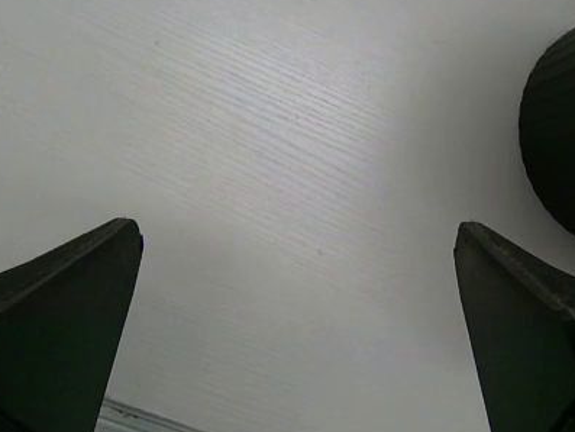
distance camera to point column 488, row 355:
124 millimeters
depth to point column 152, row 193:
369 millimeters
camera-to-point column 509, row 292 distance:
108 millimeters
